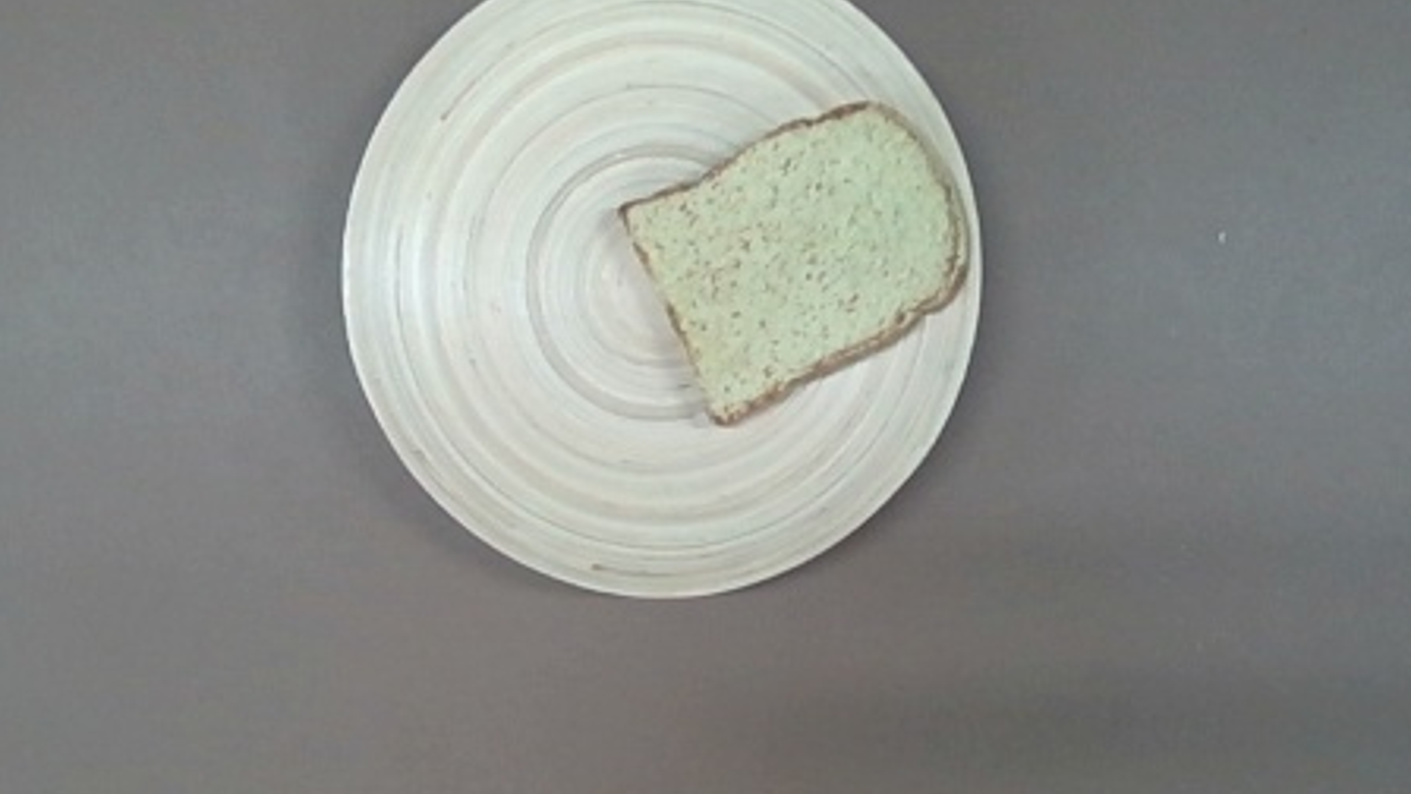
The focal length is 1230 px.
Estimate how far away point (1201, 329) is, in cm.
60.9
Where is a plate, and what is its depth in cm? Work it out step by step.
Pixel: (521, 360)
Edge pixels: (435, 498), (891, 41)
Size in pixels = √((891 − 435)² + (498 − 41)²) = 646 px
Real size ≈ 30.2 cm
Depth = focal length × real size / size in pixels = 1230 × 30.2 / 646 = 57.5 cm
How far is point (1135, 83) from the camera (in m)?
0.593
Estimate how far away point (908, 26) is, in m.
0.596
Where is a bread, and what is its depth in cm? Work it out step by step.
Pixel: (807, 250)
Edge pixels: (672, 318), (949, 176)
Size in pixels = √((949 − 672)² + (318 − 176)²) = 311 px
Real size ≈ 14.2 cm
Depth = focal length × real size / size in pixels = 1230 × 14.2 / 311 = 56.2 cm
